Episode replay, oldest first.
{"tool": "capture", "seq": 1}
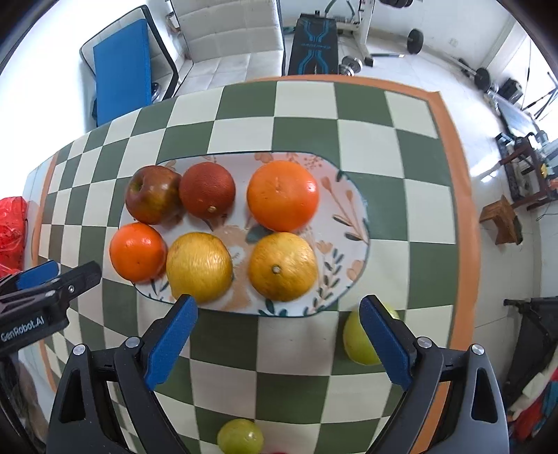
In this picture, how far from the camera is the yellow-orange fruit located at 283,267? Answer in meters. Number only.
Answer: 0.149
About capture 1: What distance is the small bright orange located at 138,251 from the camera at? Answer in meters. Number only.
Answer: 0.169
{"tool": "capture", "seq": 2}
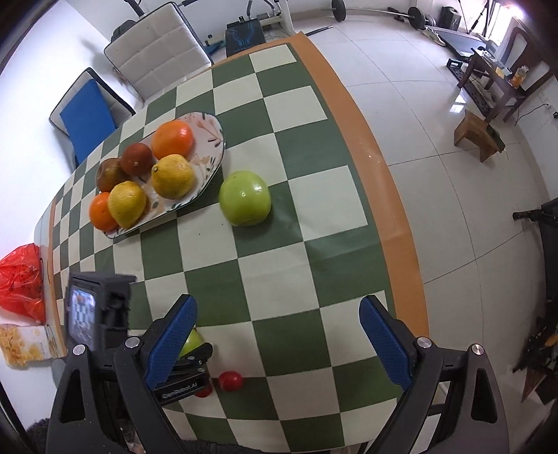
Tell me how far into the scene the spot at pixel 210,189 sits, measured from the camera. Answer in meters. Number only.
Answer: 0.268
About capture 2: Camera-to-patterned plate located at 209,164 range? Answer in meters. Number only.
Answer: 0.263
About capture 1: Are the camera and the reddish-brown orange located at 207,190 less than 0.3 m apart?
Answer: Yes.
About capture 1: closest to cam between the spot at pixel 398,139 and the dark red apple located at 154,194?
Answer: dark red apple located at 154,194
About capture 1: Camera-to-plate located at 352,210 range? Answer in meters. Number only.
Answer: 0.192
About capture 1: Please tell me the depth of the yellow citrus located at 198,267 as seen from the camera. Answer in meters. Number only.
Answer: 0.165
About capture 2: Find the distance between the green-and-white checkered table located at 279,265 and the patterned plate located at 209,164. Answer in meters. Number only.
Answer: 0.159
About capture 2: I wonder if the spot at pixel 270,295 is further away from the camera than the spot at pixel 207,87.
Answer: No.
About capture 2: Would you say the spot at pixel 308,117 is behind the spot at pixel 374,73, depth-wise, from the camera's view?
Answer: No.
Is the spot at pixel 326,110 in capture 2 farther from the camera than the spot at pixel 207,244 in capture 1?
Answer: Yes.
